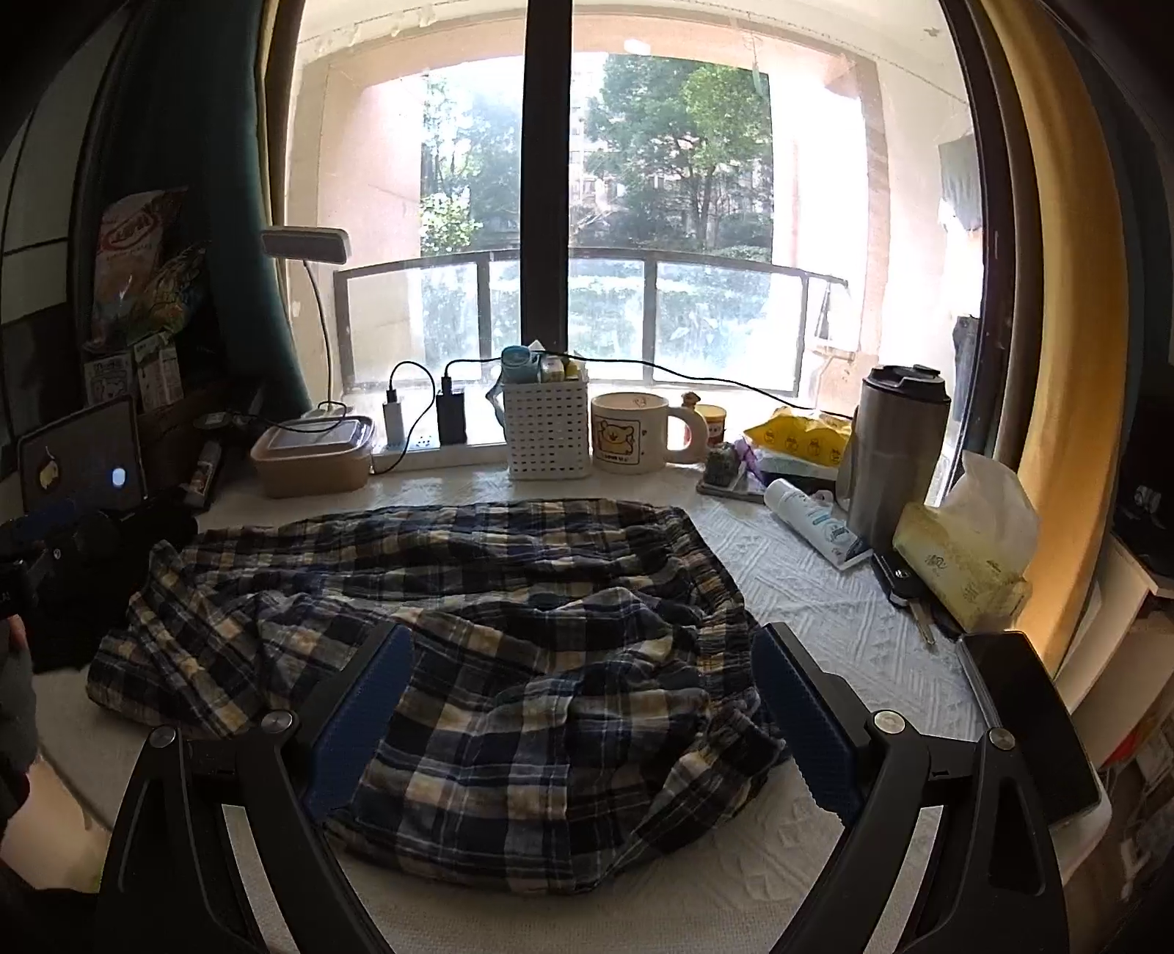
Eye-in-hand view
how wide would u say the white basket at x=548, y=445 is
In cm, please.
9 centimetres
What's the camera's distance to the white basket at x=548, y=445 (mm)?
511 millimetres
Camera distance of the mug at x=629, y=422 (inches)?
20 inches
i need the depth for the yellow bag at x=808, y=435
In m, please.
0.47 metres
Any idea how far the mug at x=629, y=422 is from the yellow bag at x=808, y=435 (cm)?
21 centimetres
